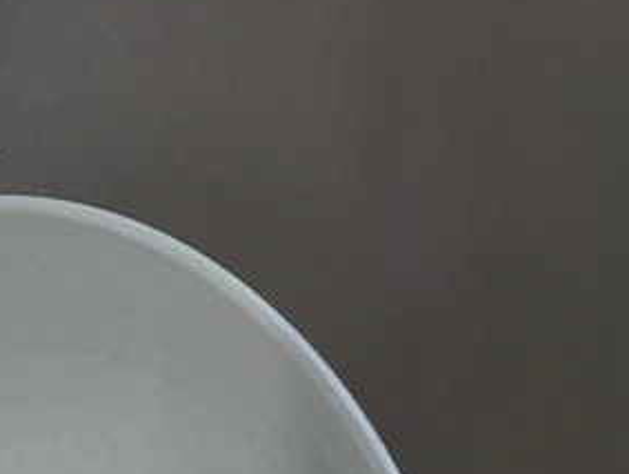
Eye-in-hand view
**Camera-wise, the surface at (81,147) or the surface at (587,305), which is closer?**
surface at (587,305)

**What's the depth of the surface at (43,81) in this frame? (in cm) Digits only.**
36.8

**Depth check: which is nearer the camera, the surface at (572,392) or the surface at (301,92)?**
surface at (572,392)

